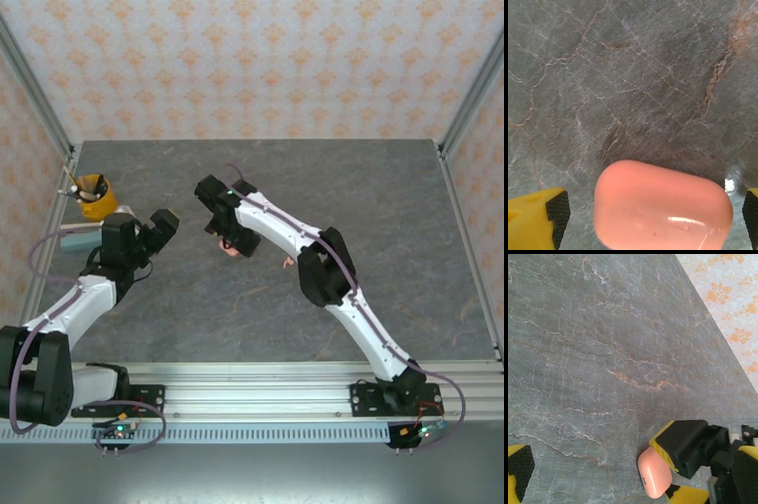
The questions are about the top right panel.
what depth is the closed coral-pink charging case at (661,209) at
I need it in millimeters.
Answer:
82 mm
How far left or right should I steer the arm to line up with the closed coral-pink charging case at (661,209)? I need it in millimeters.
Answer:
right 2 mm
